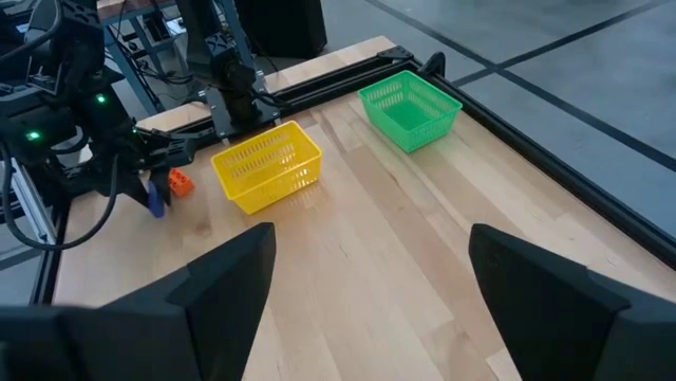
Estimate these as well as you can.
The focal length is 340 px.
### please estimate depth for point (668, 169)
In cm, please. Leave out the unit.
152.1

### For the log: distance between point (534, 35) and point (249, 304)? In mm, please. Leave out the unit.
3065

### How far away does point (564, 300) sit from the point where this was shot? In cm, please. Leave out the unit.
6.7

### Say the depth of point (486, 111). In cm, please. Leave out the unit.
58.5

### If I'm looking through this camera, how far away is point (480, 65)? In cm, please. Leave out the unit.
232.3

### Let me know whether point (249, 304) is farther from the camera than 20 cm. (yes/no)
no

